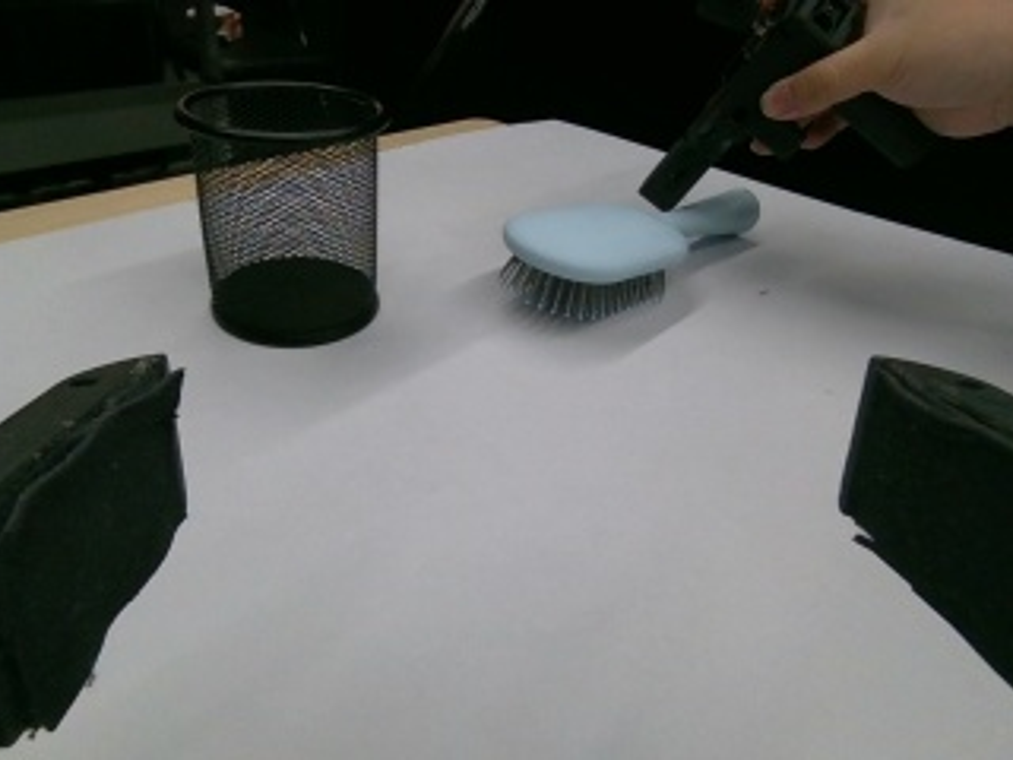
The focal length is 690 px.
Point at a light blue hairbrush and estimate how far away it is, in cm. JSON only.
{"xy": [596, 251], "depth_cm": 34.6}
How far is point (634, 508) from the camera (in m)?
0.254
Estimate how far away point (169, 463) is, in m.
0.086
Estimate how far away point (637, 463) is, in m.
0.274
